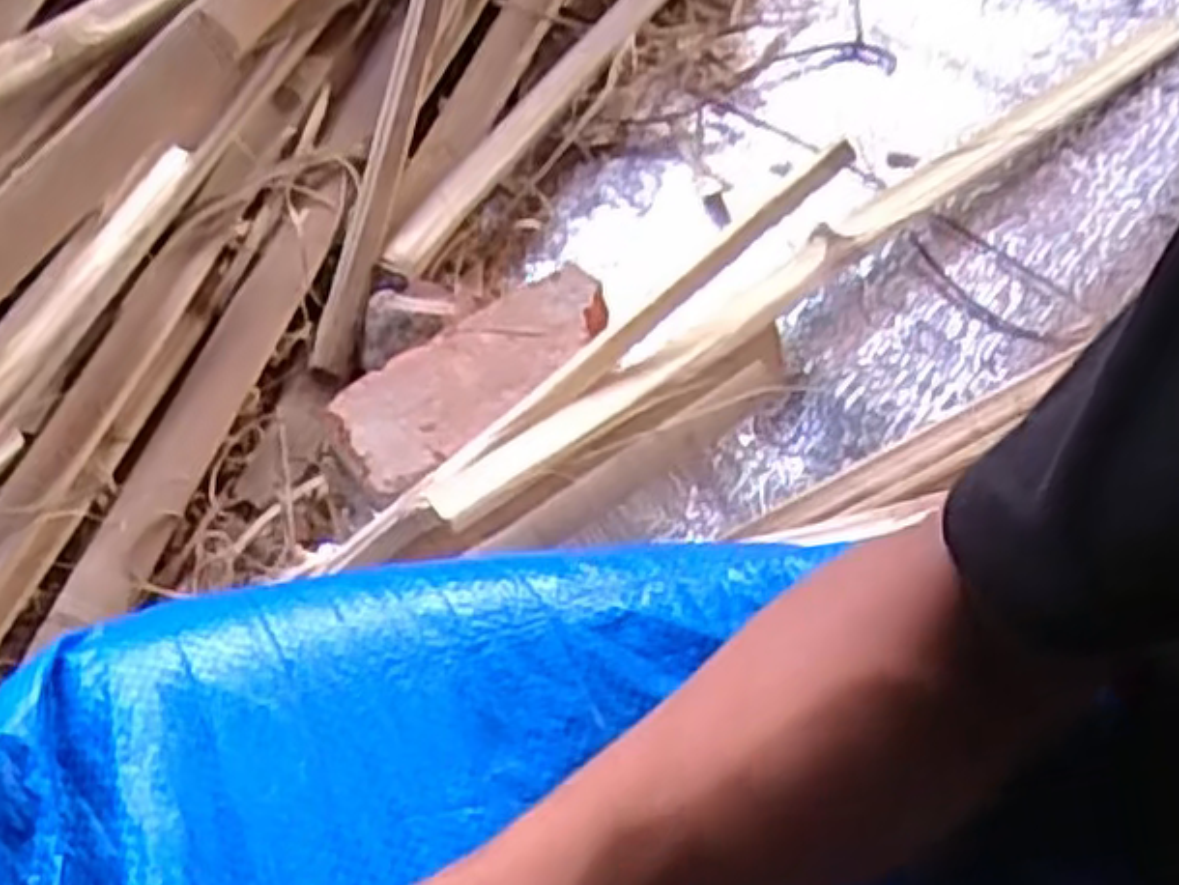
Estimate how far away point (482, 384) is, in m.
0.63
